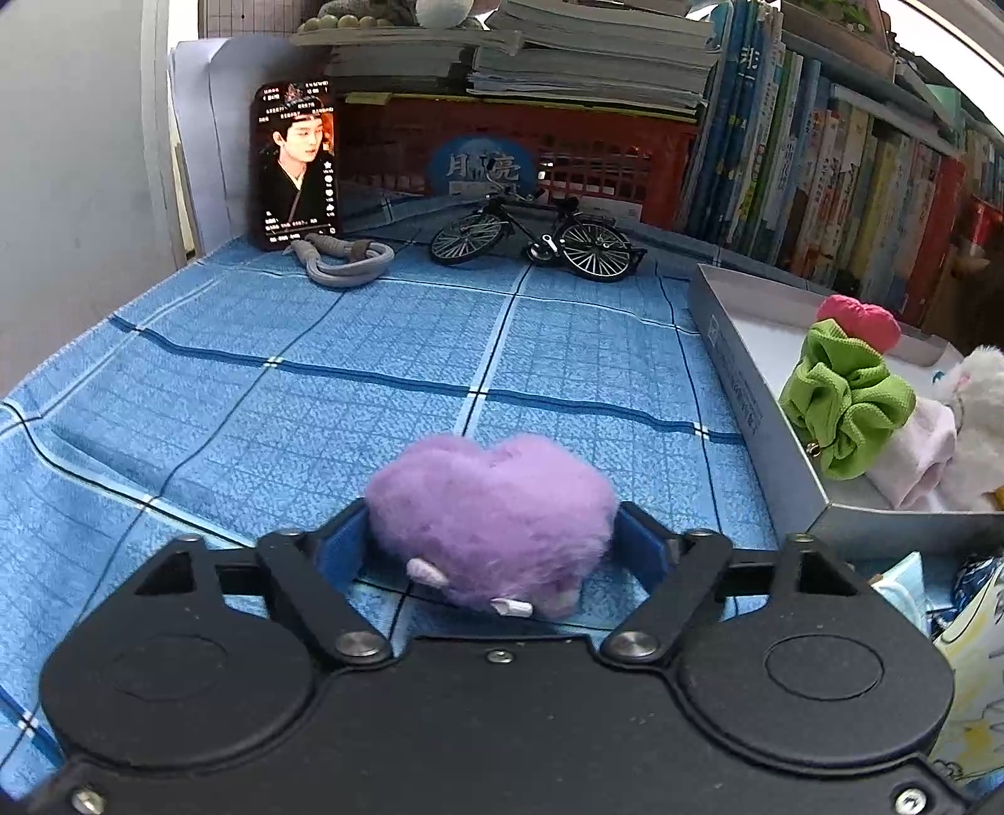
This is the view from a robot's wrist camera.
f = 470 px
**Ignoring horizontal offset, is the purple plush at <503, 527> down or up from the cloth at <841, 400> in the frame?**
Down

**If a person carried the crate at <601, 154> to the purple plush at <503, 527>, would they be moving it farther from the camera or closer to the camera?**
Closer

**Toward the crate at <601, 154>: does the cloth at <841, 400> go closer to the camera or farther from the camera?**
Farther

